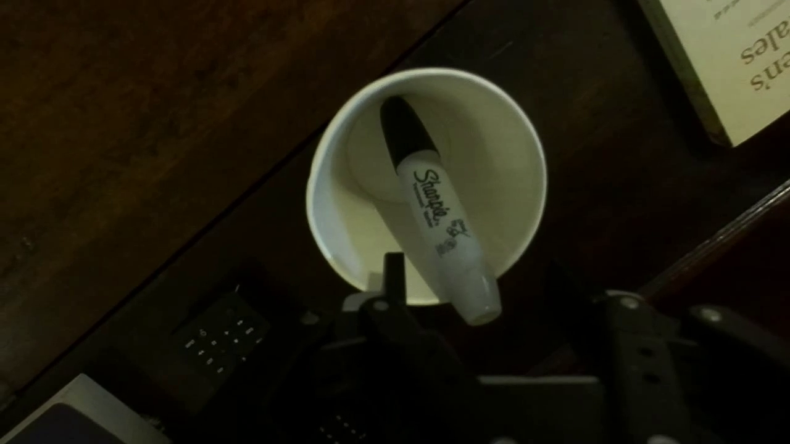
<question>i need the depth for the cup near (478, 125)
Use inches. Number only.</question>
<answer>8</answer>
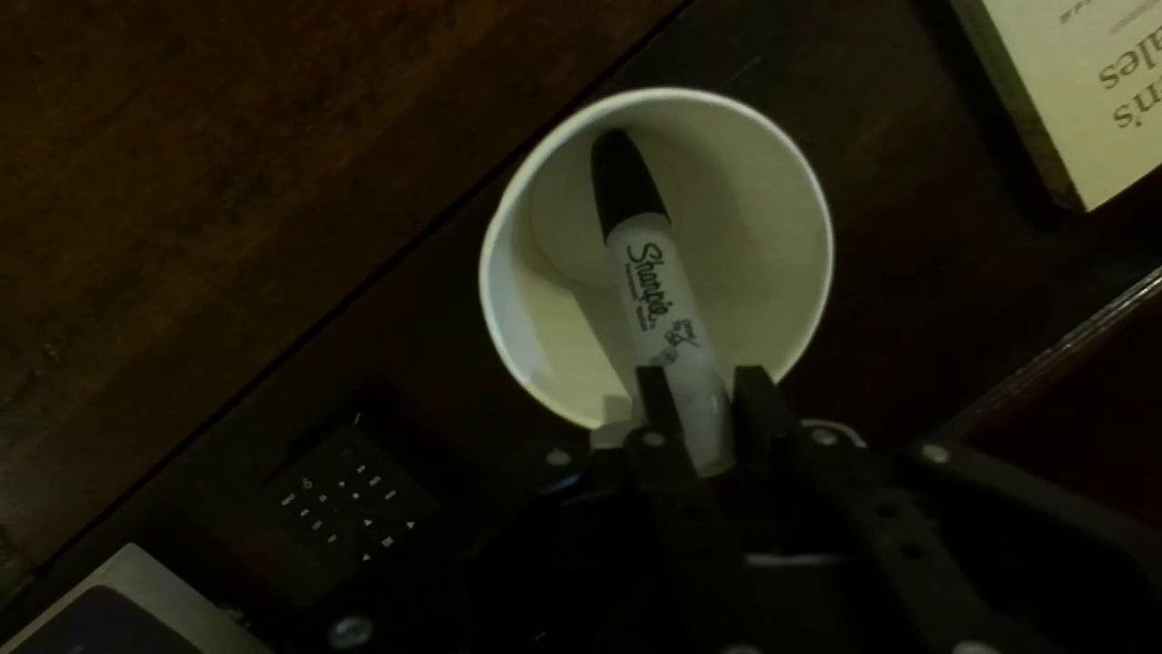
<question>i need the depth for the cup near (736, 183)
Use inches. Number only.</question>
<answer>8</answer>
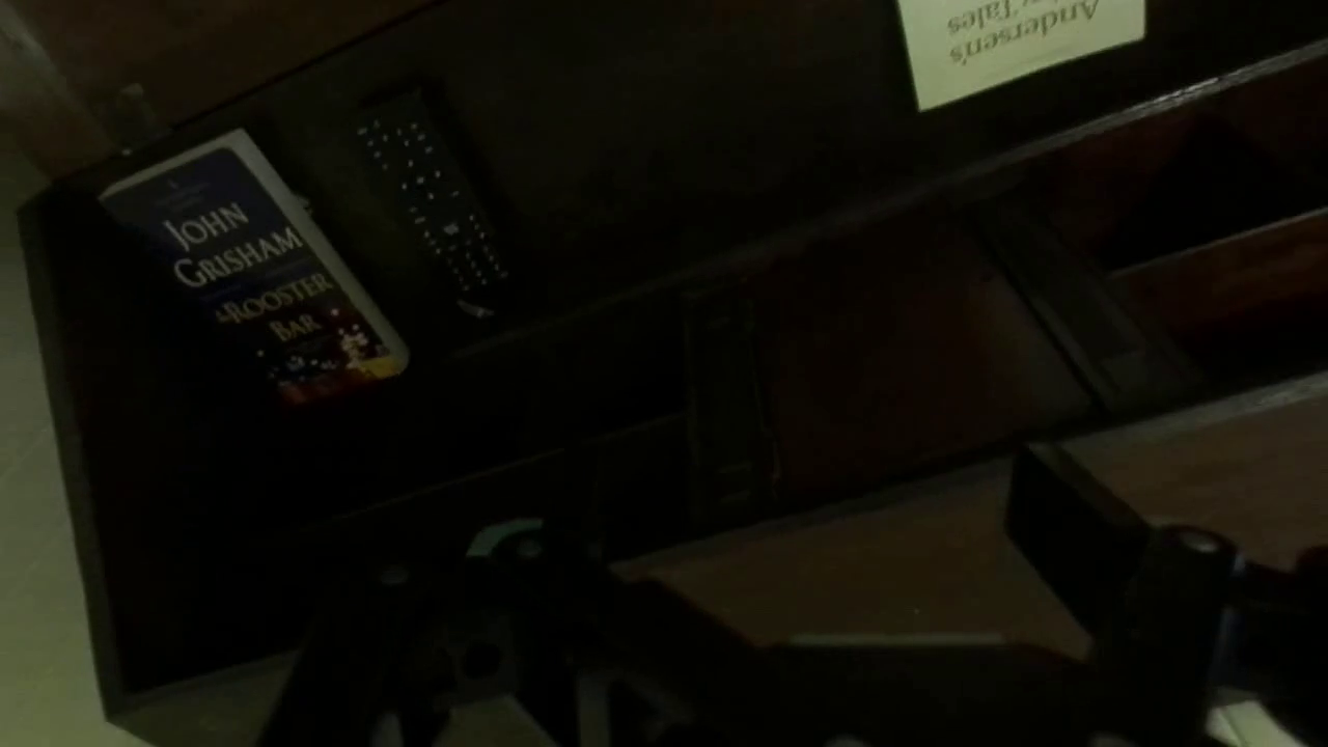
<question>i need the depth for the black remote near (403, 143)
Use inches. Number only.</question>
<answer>18</answer>
